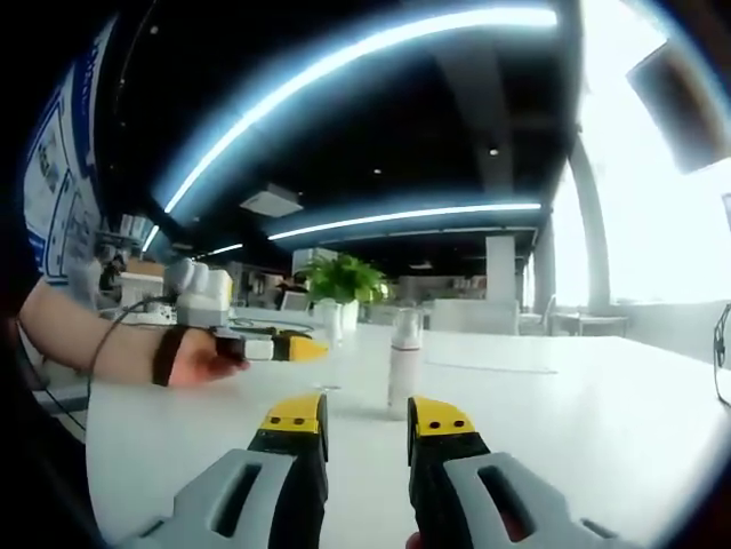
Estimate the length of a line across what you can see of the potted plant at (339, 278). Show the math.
Real size ≈ 25.1 cm
Edges: (318, 258), (362, 301)
Size in the image = √((362 - 318)² + (301 - 258)²) = 62 px
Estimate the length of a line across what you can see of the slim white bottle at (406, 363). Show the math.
Real size ≈ 3.1 cm
Edges: (389, 362), (419, 365)
Size in the image = √((419 - 389)² + (365 - 362)²) = 30 px
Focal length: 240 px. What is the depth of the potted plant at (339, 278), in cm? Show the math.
Depth = focal length × real size / size in the image = 240 × 25.1 / 62 = 97.2 cm
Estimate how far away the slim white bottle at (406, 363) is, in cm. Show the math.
Depth = focal length × real size / size in the image = 240 × 3.1 / 30 = 24.8 cm
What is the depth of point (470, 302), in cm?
119.1
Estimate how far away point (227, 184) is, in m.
3.250
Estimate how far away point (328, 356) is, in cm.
51.7
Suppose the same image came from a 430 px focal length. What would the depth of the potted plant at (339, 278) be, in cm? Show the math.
Depth = focal length × real size / size in the image = 430 × 25.1 / 62 = 174.1 cm
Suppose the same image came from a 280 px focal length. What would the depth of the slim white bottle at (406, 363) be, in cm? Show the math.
Depth = focal length × real size / size in the image = 280 × 3.1 / 30 = 28.9 cm
